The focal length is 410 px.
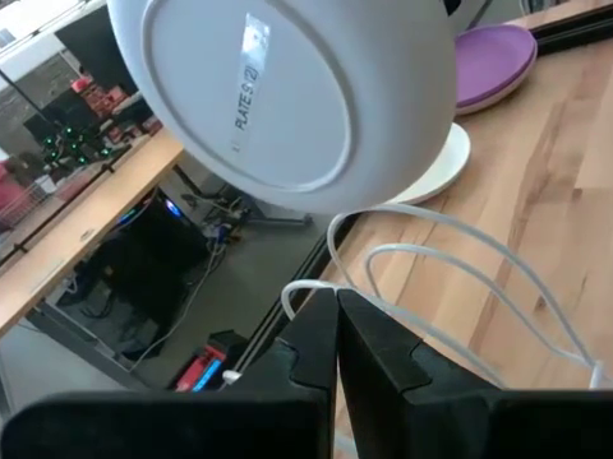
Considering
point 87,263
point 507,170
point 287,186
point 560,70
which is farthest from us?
point 87,263

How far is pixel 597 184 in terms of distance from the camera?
434 millimetres

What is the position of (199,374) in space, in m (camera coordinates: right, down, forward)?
(-0.332, 0.451, 1.273)

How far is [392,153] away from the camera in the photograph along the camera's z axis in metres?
0.184

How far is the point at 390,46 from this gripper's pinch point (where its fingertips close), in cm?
9.9

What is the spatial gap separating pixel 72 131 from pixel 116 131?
0.271 meters

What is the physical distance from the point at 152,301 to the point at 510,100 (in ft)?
6.904

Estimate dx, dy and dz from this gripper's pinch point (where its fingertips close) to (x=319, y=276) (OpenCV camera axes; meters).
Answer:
(0.010, 0.044, 0.459)

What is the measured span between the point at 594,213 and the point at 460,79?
14.43 inches

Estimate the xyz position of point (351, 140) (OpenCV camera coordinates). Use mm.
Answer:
(20, -39, 183)

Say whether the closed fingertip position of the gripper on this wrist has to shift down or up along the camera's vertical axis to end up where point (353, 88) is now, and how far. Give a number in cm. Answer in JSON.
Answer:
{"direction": "up", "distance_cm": 7.6}

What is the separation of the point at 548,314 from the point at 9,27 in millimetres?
4619

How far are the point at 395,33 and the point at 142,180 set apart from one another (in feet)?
6.005

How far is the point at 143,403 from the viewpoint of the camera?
0.111ft

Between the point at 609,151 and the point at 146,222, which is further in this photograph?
the point at 146,222

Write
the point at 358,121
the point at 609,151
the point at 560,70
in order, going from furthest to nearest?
the point at 560,70 → the point at 609,151 → the point at 358,121

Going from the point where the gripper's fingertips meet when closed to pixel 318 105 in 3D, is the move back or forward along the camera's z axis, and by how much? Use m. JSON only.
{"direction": "forward", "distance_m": 0.069}

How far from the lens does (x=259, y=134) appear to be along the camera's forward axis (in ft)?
0.696

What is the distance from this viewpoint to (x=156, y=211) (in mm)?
2485

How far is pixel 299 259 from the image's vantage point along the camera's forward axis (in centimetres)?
217.3

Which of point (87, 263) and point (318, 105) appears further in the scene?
point (87, 263)

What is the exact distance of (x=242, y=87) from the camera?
193mm

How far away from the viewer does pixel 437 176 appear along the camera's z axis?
22.79 inches

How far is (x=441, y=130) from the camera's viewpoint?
7.21 inches

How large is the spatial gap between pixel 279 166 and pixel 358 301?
142 mm

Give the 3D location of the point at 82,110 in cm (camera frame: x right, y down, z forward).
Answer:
(-157.5, -83.9, 286.4)
